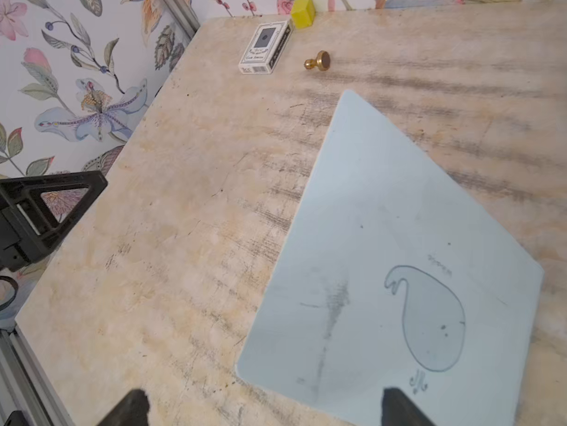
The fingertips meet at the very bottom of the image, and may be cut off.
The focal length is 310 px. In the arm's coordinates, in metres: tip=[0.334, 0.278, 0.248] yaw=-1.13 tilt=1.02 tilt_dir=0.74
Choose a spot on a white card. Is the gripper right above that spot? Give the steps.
White card: pixel (401, 295)
Where the gripper would land: (321, 413)
Offset right in the picture ≈ 0.043 m
Offset up in the picture ≈ 0.055 m
Picture right, in the arm's axes = (cos(yaw), sin(yaw)) = (cos(-1.13), sin(-1.13)) = (0.427, -0.904)
Picture up, in the arm's axes = (-sin(yaw), cos(yaw)) = (0.904, 0.427)
Move = offset right × picture right + offset up × picture up = 0.043 × (0.427, -0.904) + 0.055 × (0.904, 0.427) = (0.068, -0.015) m
Target = tip + move = (0.334, 0.278) + (0.068, -0.015) = (0.402, 0.263) m
Length of the move = √(0.068² + (-0.015)²) = 0.070 m
Lined up (within 0.02 m)? 0.070 ≥ 0.02, so no
